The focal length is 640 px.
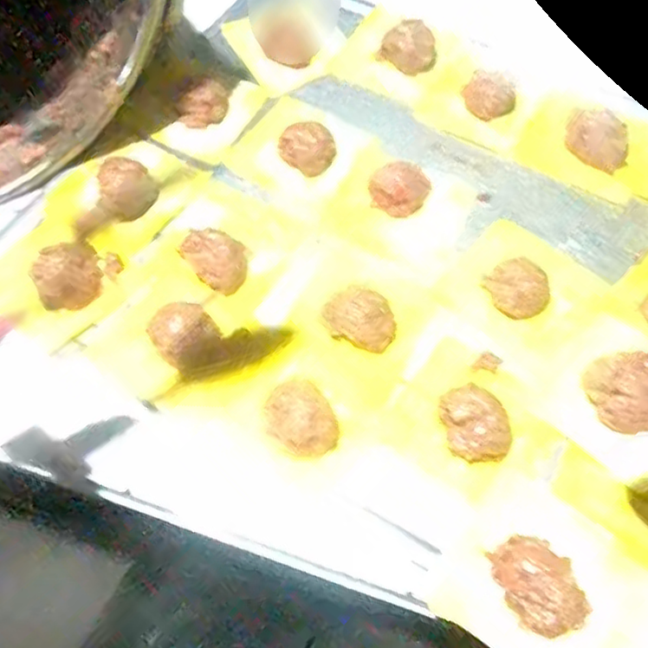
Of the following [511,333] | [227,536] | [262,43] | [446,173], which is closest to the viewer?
[227,536]

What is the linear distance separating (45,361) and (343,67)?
287 mm

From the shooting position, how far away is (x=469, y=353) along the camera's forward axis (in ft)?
1.131

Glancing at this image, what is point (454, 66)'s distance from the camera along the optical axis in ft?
1.479

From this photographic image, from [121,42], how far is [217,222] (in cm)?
11.8

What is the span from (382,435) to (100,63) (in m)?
0.279

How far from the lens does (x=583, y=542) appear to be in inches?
11.63

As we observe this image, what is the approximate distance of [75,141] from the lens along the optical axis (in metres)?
0.401

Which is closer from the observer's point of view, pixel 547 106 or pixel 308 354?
pixel 308 354

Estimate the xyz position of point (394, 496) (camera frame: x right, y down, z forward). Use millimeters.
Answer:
(35, 85, 315)

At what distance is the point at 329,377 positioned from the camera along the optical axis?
1.100 feet

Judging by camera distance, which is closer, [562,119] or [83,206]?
[83,206]

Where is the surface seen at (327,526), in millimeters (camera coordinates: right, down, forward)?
(1, 99, 314)

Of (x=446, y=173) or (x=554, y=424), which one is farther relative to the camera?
(x=446, y=173)

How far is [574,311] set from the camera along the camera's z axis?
1.168 ft

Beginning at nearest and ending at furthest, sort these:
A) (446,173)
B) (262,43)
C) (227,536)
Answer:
(227,536) → (446,173) → (262,43)

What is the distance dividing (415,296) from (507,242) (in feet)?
0.223

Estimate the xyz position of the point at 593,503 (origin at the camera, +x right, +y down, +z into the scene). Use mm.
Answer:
(129, 86, 305)

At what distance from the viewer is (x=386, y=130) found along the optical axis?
1.398 feet

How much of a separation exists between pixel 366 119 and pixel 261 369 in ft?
0.646

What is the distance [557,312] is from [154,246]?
235mm

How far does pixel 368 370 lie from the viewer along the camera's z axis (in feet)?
1.116

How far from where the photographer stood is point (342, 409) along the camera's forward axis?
327 millimetres
